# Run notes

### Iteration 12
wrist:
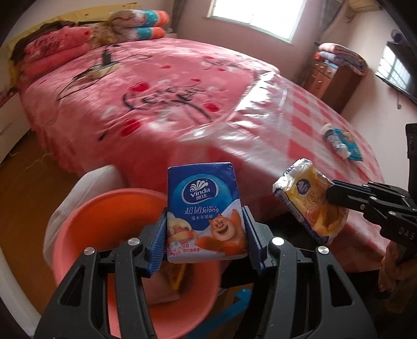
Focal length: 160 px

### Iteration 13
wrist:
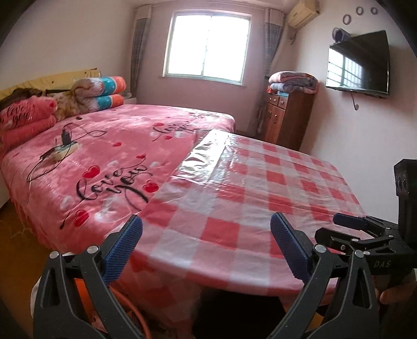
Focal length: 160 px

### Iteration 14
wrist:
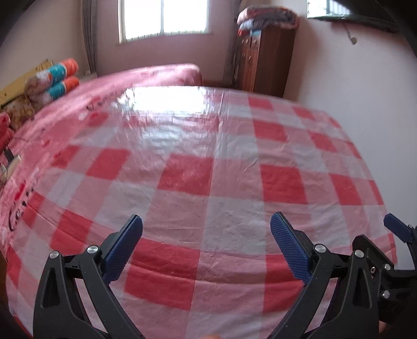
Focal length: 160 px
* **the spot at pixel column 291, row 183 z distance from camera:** 17.2 centimeters
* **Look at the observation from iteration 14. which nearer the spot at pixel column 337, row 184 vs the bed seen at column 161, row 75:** the spot at pixel column 337, row 184
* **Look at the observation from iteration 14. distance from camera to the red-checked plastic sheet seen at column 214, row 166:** 18.7 centimeters
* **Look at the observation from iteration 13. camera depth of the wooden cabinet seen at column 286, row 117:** 145.5 centimeters
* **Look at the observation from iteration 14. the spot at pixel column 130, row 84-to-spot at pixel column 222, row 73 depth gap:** 128.2 centimeters
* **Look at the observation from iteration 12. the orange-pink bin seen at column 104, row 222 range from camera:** 20.1 centimeters
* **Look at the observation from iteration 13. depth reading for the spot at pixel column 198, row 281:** 17.3 centimeters
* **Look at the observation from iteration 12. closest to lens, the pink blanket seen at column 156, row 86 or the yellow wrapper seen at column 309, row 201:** the yellow wrapper
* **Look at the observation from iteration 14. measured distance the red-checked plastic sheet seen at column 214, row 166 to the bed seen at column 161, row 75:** 99.1 centimeters
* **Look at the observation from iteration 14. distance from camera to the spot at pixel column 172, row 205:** 15.2 centimeters
